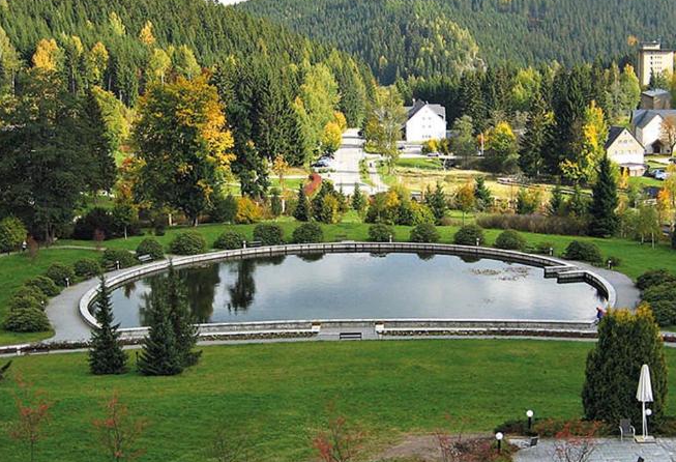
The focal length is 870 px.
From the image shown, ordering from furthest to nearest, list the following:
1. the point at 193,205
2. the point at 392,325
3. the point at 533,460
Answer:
1. the point at 193,205
2. the point at 392,325
3. the point at 533,460

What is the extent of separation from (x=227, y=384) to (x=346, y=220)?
3869 cm

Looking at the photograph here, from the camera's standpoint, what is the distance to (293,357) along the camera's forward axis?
112 feet

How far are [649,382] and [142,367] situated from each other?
17865mm

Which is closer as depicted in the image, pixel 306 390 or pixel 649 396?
pixel 649 396

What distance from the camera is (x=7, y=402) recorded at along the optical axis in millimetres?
26729

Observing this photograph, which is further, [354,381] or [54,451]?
[354,381]

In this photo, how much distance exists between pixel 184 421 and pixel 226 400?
7.04 ft

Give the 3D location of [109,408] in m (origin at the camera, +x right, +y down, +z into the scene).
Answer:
(-5.72, 4.44, 21.97)

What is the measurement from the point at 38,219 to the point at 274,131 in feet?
89.8

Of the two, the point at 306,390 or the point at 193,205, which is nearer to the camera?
the point at 306,390

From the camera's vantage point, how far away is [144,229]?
62.2 meters

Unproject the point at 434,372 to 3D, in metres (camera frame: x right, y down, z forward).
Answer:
(3.45, 5.06, 31.12)

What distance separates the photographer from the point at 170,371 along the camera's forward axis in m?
31.5

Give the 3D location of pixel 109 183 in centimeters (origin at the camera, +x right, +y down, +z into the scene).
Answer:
(-1770, -364, 6796)

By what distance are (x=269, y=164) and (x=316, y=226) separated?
21.0 meters

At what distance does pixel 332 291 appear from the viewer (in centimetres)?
4756

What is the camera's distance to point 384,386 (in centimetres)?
2869

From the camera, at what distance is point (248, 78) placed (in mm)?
78192

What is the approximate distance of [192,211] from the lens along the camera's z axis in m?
62.7

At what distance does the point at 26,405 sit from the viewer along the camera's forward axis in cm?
2605

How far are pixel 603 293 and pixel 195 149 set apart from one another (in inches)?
1196

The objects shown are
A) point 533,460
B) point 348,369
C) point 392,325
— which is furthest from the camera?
point 392,325
